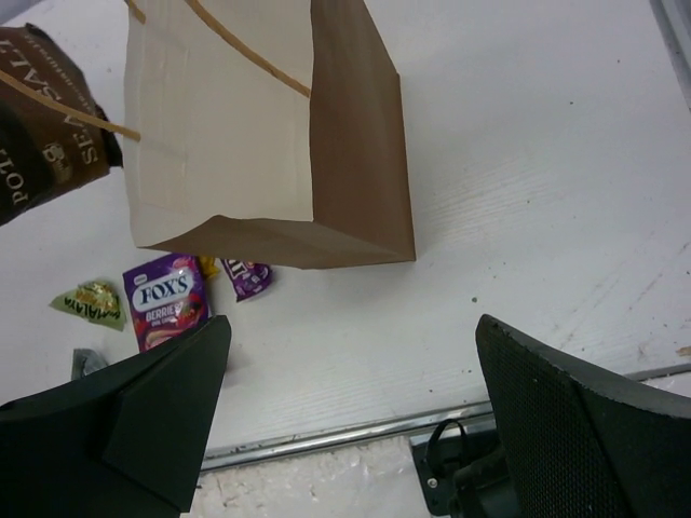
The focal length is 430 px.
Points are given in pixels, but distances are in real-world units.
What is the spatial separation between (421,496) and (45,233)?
626mm

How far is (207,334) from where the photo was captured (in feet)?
0.420

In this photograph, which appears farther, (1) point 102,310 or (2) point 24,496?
(1) point 102,310

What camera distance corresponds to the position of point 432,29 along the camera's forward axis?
461 millimetres

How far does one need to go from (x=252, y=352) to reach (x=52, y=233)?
36.9 centimetres

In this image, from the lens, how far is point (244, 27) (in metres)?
0.221

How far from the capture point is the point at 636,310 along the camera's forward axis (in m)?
0.392

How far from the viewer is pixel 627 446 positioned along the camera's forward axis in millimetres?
67

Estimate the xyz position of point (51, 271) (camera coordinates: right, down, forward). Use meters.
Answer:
(-0.442, 0.008, 0.612)

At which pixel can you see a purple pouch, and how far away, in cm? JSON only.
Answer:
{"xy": [167, 302], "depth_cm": 51.2}

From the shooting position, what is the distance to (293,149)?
0.666 feet

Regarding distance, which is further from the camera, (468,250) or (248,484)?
(248,484)

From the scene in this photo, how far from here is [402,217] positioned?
40.5cm

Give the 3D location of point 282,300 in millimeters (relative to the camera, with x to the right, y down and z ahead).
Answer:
(-84, 41, 500)

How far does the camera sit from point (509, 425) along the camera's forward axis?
11.8 centimetres

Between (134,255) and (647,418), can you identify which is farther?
(134,255)

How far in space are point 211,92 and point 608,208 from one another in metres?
0.367

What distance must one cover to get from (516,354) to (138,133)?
23.2 centimetres
